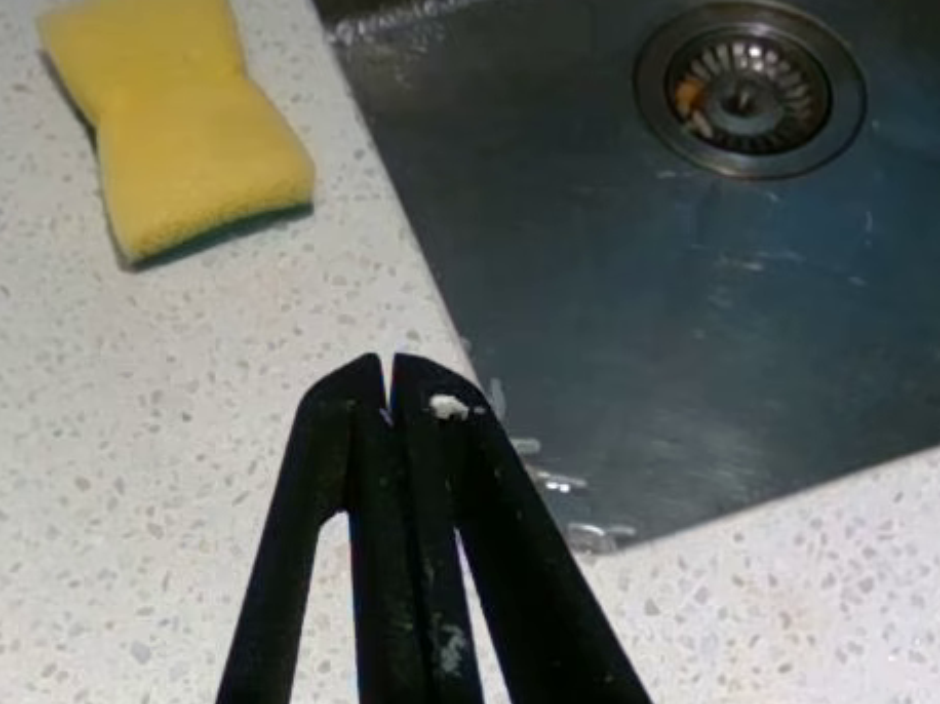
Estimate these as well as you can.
- The drain near (750, 83): how wide in mm? Digits only.
= 116
- How far from the camera would you say the drain near (750, 83) is in mm? Digits only.
= 699
